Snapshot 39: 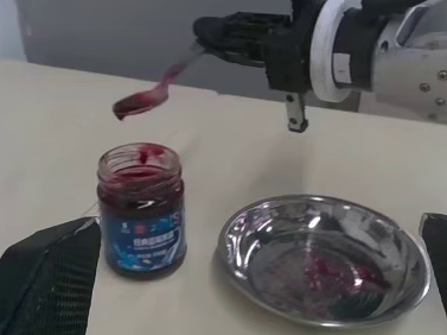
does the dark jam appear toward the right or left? left
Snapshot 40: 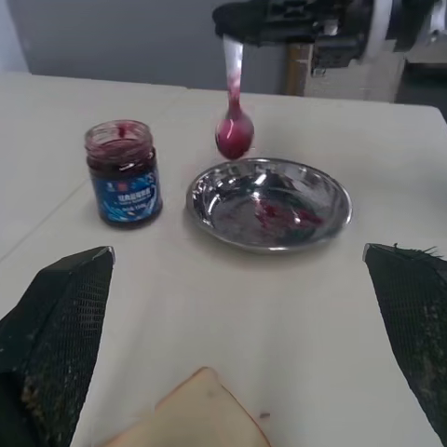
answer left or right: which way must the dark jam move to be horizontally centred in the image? right
